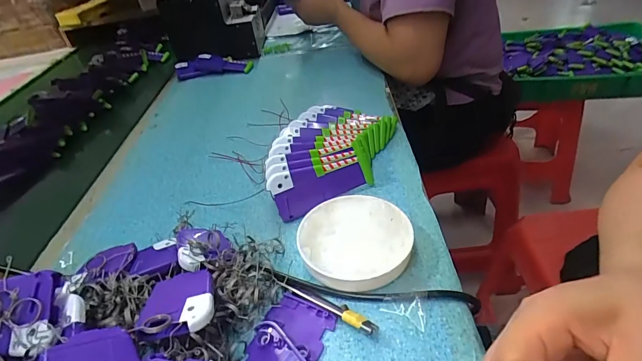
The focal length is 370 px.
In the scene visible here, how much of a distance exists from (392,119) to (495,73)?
1.223ft

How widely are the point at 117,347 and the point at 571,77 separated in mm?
1223

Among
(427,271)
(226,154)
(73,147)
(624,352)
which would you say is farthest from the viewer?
(73,147)

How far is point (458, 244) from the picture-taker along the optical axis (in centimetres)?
143.0

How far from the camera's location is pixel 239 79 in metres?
0.736

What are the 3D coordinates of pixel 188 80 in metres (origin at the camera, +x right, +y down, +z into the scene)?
(-0.268, -0.202, 0.749)

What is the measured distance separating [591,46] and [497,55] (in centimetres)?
62.0

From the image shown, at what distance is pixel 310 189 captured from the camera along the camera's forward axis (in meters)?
0.411

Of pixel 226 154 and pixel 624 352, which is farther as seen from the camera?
pixel 226 154

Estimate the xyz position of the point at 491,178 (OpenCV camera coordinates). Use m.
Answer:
(0.400, -0.005, 0.873)

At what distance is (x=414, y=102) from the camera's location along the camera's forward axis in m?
0.750

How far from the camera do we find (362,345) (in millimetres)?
292

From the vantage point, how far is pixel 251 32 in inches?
32.13

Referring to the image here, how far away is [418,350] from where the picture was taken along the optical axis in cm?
28.4

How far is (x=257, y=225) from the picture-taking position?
1.345ft

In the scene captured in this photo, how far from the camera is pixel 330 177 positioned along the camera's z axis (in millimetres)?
418

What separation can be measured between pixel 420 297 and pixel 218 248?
0.187 m

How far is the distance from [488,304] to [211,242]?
2.739 ft

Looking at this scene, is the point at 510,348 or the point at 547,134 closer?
the point at 510,348

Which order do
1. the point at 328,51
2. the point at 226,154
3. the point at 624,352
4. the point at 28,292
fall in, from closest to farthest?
1. the point at 624,352
2. the point at 28,292
3. the point at 226,154
4. the point at 328,51

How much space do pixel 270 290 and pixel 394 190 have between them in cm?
18.5

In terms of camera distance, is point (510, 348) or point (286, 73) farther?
point (286, 73)

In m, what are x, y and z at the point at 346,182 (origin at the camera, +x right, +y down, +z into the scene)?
(0.029, 0.002, 0.426)
